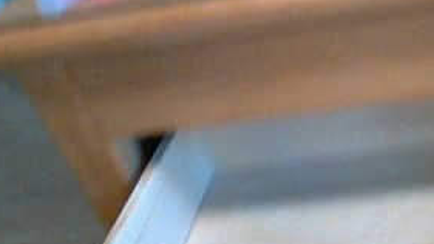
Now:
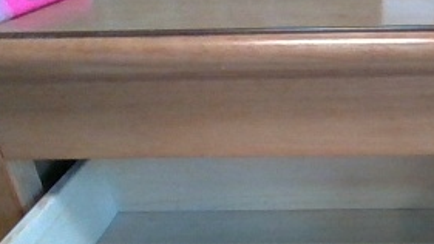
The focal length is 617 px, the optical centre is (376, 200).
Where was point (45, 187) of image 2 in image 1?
[144, 159]
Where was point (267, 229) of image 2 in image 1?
[365, 175]
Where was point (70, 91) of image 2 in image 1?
[159, 63]
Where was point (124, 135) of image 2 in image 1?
[217, 100]
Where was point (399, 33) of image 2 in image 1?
out of view
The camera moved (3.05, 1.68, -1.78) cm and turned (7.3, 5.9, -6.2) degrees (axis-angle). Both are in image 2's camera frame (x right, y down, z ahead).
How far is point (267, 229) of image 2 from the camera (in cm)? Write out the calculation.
Match in image 1: (365, 175)
Lens distortion: small
Corrected for the turn = (365, 175) rotated by (-7.3, -5.9, 6.2) degrees = (300, 249)
Parallax in x = 300 - 267 = 33 px
Pixels from centre = 300 - 376 = -76 px
Depth = (focal length × move right - pixels from centre × move ahead) / parallax = (617 × 3.05 - (-76) × (-1.78)) / 33 = (1881.85 - 135.28) / 33 = 1746.57 / 33 = 52.9 cm
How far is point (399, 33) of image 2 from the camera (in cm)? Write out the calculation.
Match in image 1: out of view, so can't triangulate
Depth by eye ≈ 37.8 cm
